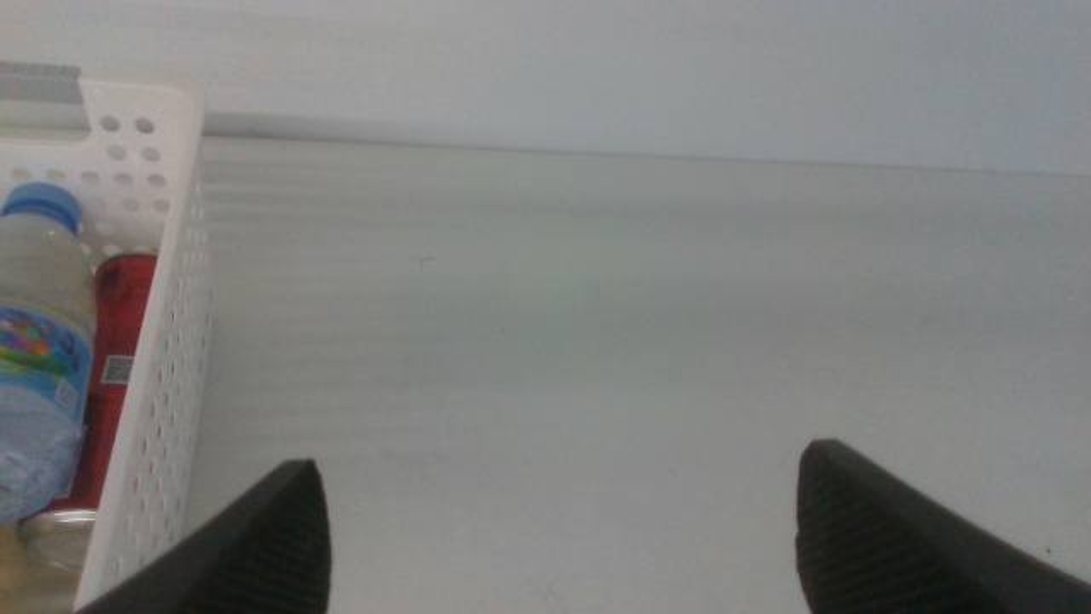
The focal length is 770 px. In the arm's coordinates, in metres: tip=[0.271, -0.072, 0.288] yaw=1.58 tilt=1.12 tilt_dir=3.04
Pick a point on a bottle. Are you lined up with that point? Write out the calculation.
Bottle: pixel (46, 297)
Spot straight below the gripper: below the image
Gap right in the image: about -0.182 m
Gap up in the image: about 0.174 m
Image right, in the arm's axes = (cos(yaw), sin(yaw)) = (cos(1.58), sin(1.58)) = (-0.009, 1.000)
Image up, in the arm's axes = (-sin(yaw), cos(yaw)) = (-1.000, -0.009)
Move = gap right * image right + gap up * image up = -0.182 * (-0.009, 1.000) + 0.174 * (-1.000, -0.009) = (-0.172, -0.184) m
New position = tip + move = (0.271, -0.072) + (-0.172, -0.184) = (0.099, -0.256) m
Length of the move = sqrt((-0.172)^2 + (-0.184)^2) = 0.252 m
Lined up (within 0.02 m)? 0.252 >= 0.02, so no
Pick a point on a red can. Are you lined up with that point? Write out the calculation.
Red can: pixel (126, 272)
Spot straight below the gripper: below the image
Gap right in the image: about -0.177 m
Gap up in the image: about 0.232 m
Image right, in the arm's axes = (cos(yaw), sin(yaw)) = (cos(1.58), sin(1.58)) = (-0.009, 1.000)
Image up, in the arm's axes = (-sin(yaw), cos(yaw)) = (-1.000, -0.009)
Move = gap right * image right + gap up * image up = -0.177 * (-0.009, 1.000) + 0.232 * (-1.000, -0.009) = (-0.230, -0.179) m
New position = tip + move = (0.271, -0.072) + (-0.230, -0.179) = (0.041, -0.251) m
Length of the move = sqrt((-0.230)^2 + (-0.179)^2) = 0.291 m
Lined up (within 0.02 m)? 0.291 >= 0.02, so no
